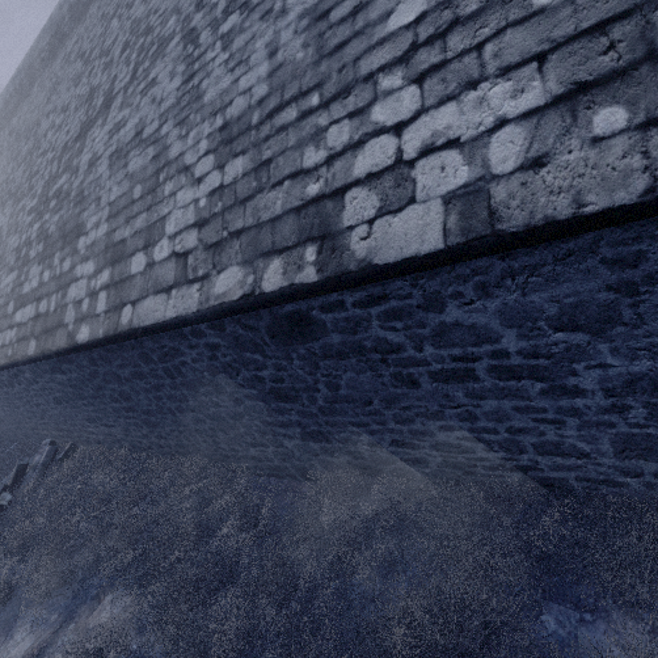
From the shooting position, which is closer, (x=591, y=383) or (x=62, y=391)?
(x=591, y=383)

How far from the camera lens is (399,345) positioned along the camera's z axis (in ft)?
10.9

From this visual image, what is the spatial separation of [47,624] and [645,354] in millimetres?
7734

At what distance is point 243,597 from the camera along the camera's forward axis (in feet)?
15.1

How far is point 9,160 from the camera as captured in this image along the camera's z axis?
11535mm

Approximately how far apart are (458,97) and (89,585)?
7.35 meters

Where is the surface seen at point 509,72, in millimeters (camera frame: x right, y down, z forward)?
(1014, -1445, 2244)

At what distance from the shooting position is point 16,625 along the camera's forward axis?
6382 mm

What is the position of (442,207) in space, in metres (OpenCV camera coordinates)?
(0.66, -0.72, 2.40)

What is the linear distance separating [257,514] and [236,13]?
5698mm

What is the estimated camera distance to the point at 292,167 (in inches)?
132

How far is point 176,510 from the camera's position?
20.2 feet

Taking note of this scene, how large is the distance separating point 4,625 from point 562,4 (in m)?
9.55

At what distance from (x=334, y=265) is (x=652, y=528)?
296cm

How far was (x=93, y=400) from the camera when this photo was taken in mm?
7480

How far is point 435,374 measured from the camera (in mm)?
3331

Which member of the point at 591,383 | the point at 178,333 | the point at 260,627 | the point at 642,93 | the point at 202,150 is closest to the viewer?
the point at 642,93

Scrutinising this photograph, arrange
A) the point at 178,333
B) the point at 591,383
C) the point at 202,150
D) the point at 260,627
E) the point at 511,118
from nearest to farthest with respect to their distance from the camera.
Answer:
1. the point at 511,118
2. the point at 591,383
3. the point at 260,627
4. the point at 202,150
5. the point at 178,333

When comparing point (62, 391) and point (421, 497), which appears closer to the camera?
point (421, 497)

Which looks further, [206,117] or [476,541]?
[206,117]

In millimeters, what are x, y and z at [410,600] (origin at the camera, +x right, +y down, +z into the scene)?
(673, 2204, 3558)

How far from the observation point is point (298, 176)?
10.8 feet

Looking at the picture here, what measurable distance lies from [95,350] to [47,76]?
363 inches
